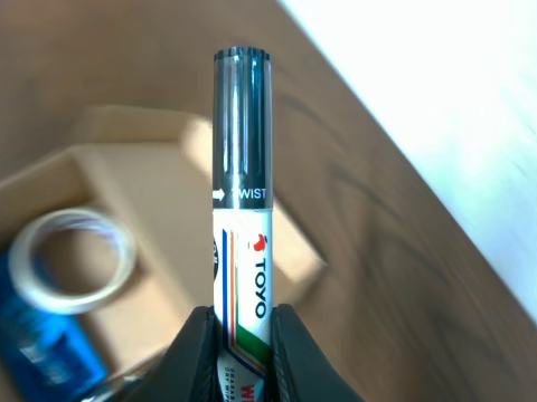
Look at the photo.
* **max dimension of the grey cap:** 4 cm.
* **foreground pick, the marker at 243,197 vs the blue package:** The marker.
